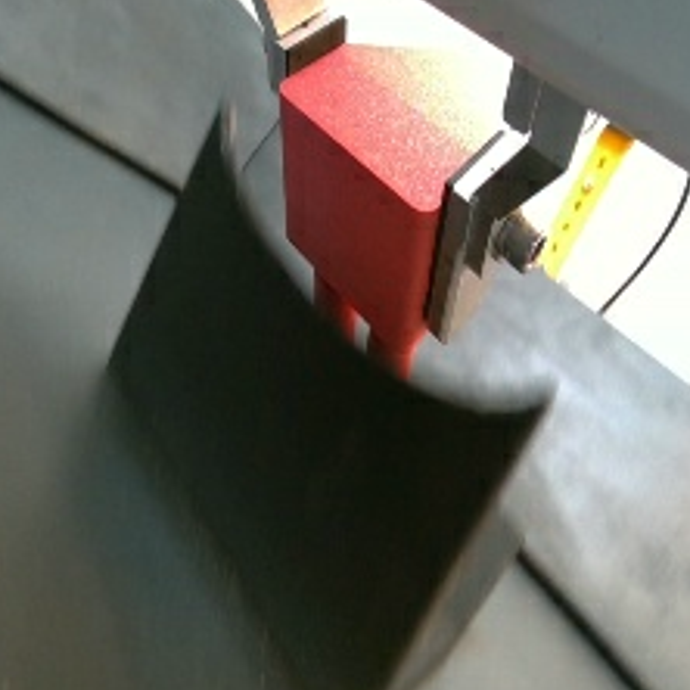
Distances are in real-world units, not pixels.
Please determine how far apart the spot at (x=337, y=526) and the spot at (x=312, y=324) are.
My estimate is 1.5 in.

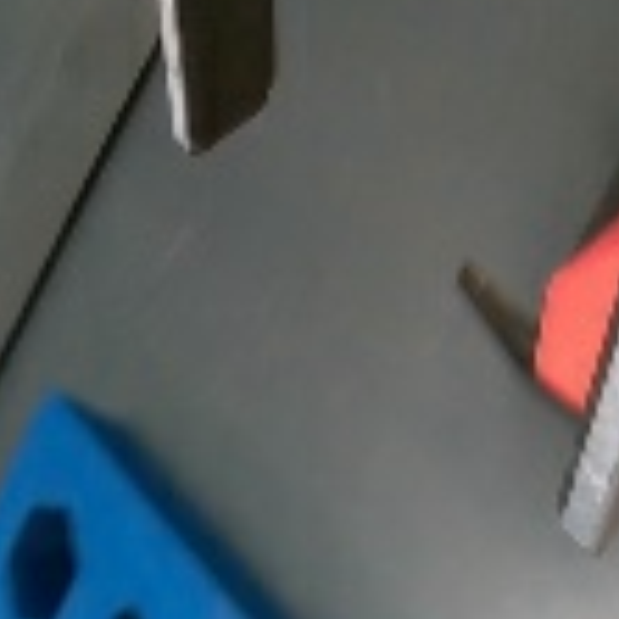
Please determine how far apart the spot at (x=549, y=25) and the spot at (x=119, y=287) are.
My estimate is 9.1 in.

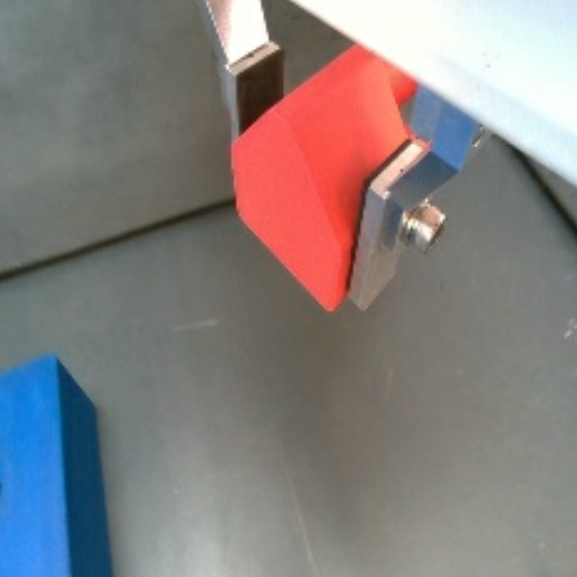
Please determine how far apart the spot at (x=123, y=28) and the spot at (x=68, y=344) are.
My estimate is 6.2 in.

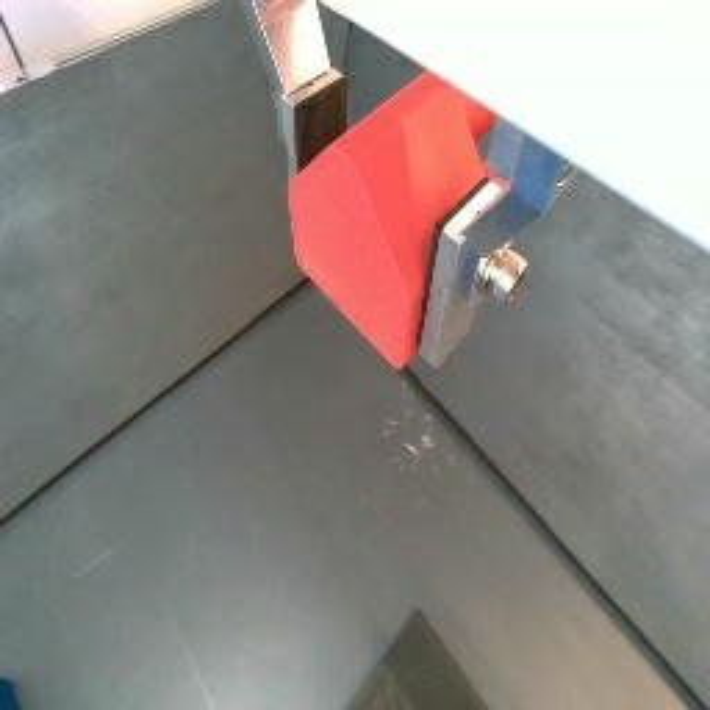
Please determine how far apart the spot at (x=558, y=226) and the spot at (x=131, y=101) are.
My estimate is 14.1 in.

